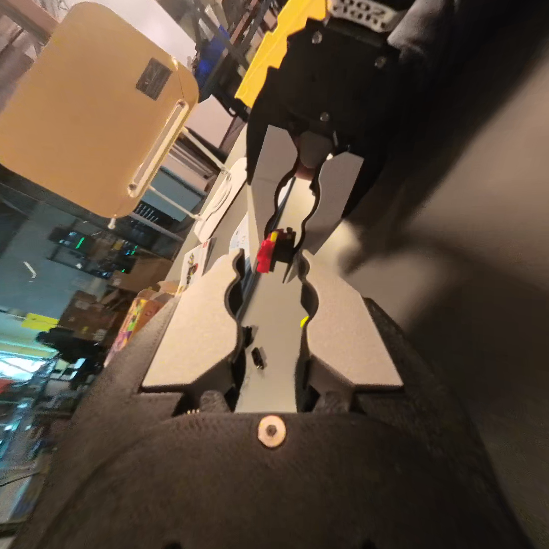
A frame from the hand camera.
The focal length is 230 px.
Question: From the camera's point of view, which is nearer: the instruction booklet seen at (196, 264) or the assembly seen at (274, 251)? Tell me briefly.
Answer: The assembly.

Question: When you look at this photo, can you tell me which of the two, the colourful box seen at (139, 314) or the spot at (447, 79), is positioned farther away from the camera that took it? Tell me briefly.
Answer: The colourful box seen at (139, 314) sits farther back.

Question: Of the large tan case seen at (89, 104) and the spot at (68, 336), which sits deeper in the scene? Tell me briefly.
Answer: The farther one is the spot at (68, 336).

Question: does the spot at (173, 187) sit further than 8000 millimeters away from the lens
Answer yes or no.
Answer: no

